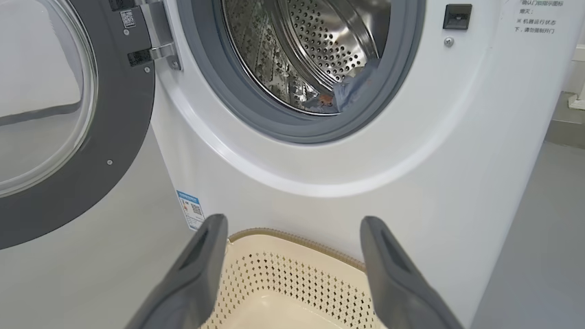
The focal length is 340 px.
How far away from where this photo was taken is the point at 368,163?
1.417ft

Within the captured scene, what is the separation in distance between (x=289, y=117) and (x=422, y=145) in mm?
198

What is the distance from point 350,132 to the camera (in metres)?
0.43

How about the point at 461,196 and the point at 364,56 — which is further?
the point at 364,56

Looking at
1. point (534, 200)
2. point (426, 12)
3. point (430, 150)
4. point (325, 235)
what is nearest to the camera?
point (426, 12)

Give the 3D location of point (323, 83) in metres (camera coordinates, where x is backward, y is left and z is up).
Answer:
(-0.687, -0.063, 0.166)

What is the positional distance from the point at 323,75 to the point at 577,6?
476mm

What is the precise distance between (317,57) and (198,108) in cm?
28.5

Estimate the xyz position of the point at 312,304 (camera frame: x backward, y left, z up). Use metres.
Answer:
(-0.551, -0.033, -0.233)

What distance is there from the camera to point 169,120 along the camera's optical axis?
573 mm

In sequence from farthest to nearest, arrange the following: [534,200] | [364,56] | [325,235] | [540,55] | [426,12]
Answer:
[534,200] > [364,56] > [325,235] > [426,12] > [540,55]

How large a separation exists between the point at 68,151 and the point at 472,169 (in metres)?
0.50

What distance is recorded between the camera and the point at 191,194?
0.66 m

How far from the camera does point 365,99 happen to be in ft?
1.28

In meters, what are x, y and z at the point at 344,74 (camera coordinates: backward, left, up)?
(-0.677, -0.105, 0.181)

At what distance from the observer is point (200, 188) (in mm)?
630

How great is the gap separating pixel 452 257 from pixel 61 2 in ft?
1.84

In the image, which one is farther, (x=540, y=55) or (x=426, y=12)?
(x=426, y=12)

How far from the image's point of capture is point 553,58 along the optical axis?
0.27 m

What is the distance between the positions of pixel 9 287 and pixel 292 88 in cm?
71.6

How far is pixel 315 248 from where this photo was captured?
51.0 cm

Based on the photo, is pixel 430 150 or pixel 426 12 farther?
pixel 430 150

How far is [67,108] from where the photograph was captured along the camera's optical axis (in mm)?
422
